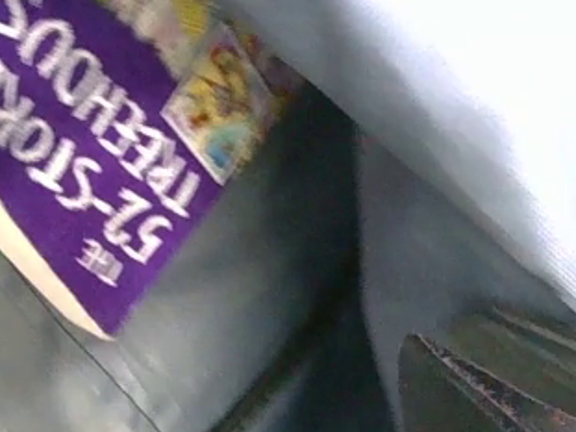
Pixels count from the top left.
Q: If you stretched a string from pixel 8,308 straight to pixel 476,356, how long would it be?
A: 13.8 centimetres
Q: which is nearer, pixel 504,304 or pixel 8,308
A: pixel 504,304
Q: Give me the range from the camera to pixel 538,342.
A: 15.3 centimetres
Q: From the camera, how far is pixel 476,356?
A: 16.2 centimetres
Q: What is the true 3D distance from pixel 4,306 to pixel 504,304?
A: 14.2 centimetres
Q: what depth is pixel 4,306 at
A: 22.9 centimetres
